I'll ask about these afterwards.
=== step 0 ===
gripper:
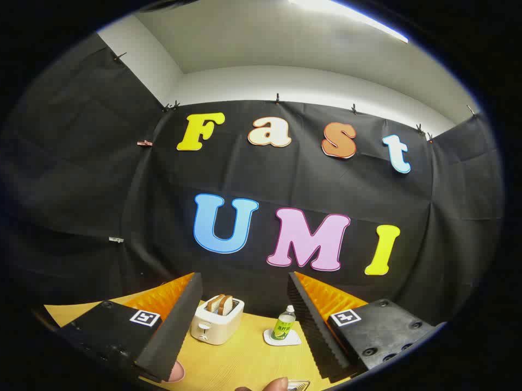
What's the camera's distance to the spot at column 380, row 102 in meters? 1.067
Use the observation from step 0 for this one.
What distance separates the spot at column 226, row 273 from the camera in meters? 0.798
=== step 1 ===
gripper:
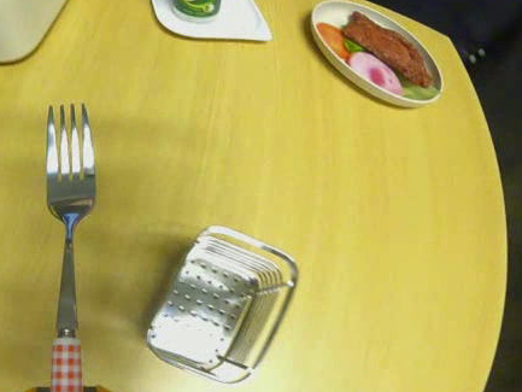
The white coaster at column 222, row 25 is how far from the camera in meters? 0.457
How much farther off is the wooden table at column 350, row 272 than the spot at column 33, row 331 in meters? 0.098
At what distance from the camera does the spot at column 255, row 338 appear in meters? 0.318
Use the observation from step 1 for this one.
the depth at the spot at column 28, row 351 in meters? 0.267
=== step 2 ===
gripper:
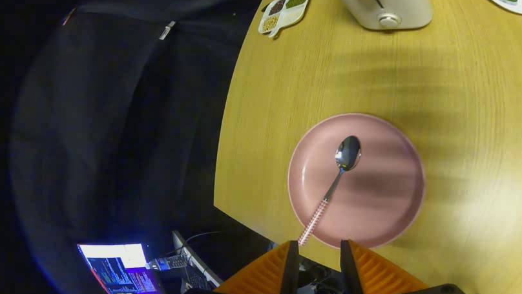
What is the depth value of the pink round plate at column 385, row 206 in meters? 0.235
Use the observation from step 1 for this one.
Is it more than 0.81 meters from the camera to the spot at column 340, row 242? Nope
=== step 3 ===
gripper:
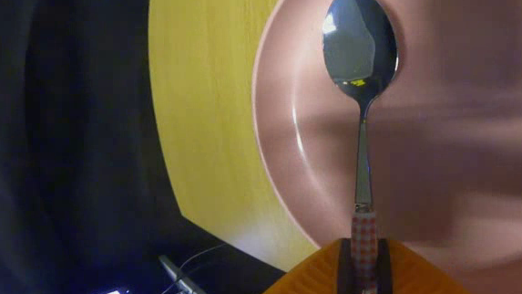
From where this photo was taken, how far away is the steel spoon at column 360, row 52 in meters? 0.138
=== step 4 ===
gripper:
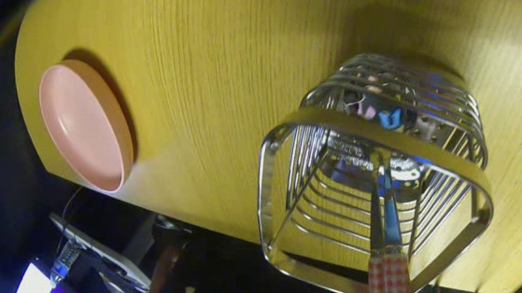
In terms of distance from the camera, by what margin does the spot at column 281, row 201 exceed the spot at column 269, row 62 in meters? 0.084
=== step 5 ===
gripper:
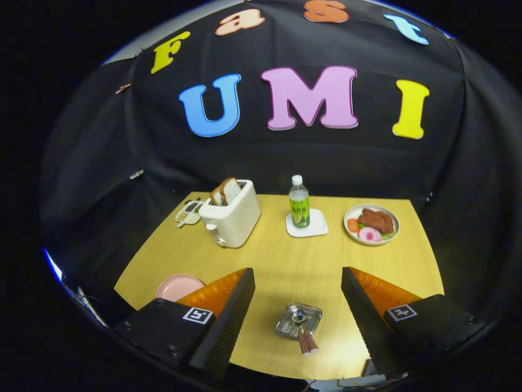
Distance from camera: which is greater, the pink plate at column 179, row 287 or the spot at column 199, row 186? spot at column 199, row 186
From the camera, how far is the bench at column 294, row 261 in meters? 0.452
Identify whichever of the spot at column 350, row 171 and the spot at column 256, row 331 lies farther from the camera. spot at column 350, row 171
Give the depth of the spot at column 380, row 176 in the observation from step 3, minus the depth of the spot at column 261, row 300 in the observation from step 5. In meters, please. -0.207
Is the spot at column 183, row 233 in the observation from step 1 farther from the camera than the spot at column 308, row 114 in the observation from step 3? Yep
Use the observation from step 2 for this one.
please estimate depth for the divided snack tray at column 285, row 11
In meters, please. 0.463
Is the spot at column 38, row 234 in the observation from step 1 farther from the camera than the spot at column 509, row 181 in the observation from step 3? Yep
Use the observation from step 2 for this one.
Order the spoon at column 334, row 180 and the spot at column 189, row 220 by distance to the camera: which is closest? spoon at column 334, row 180
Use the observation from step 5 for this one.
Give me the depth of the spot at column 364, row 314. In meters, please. 0.071
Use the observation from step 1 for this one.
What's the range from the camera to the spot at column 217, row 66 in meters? 0.433
